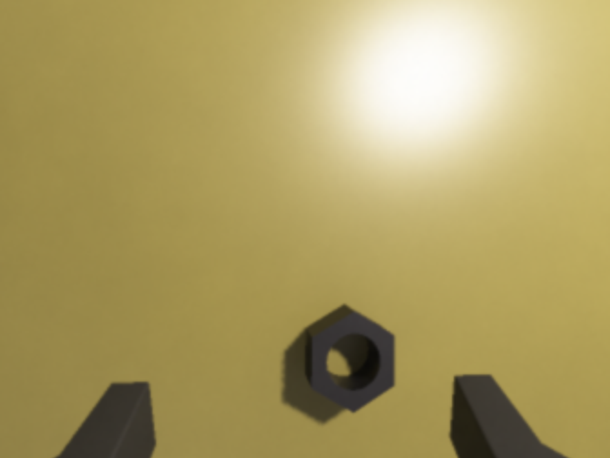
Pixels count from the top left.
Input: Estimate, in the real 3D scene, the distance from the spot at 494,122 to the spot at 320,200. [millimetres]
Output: 106 millimetres
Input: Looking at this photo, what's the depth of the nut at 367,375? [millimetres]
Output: 228 millimetres
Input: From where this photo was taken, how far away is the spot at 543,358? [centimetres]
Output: 25.4 centimetres
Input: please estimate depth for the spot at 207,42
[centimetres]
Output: 22.5 centimetres
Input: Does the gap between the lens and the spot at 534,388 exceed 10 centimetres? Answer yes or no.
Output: Yes
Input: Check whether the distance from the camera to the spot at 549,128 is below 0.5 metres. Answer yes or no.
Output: Yes
